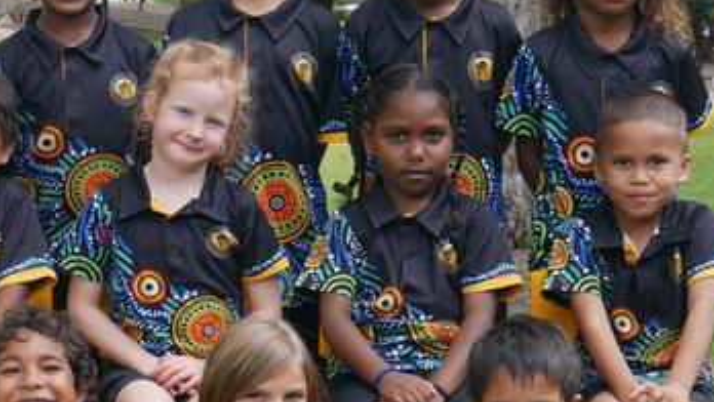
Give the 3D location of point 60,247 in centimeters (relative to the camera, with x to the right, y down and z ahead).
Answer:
(-73, 11, 411)

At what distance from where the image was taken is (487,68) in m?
4.47

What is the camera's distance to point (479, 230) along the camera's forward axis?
4.15m

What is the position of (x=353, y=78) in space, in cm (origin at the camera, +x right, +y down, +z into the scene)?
(-1, -33, 450)

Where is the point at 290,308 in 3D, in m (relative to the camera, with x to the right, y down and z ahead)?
(-0.17, 0.28, 4.37)

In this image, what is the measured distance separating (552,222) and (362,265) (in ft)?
1.72

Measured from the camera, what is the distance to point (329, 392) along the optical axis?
399 cm

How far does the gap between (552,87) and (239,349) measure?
1282mm

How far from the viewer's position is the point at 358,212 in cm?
419

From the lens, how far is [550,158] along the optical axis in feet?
14.4

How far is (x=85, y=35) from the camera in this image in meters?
4.37

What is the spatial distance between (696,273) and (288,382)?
3.65ft

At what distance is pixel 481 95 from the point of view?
4.48 metres

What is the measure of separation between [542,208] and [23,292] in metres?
1.37

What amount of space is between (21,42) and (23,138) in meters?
0.26

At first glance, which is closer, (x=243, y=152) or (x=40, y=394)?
(x=40, y=394)

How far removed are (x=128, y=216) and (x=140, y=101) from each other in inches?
12.9

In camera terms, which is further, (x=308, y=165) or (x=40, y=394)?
(x=308, y=165)

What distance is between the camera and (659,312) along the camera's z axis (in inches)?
162

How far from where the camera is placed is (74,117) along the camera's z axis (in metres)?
4.31
